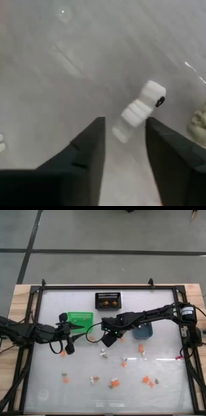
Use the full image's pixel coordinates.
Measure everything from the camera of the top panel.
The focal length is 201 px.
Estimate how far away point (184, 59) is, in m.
0.10
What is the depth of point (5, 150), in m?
0.13
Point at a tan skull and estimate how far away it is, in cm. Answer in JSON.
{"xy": [205, 122], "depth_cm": 10.0}
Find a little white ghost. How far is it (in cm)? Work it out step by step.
Position in the image: (139, 110)
Edge pixels: (129, 103), (147, 118)
Span in pixels = √((147 − 129)² + (118 − 103)²) = 23 px
True span ≈ 1.2 cm
Depth = focal length × true span ÷ span in pixels = 201 × 1.2 ÷ 23 = 10.5 cm
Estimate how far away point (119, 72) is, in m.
0.11
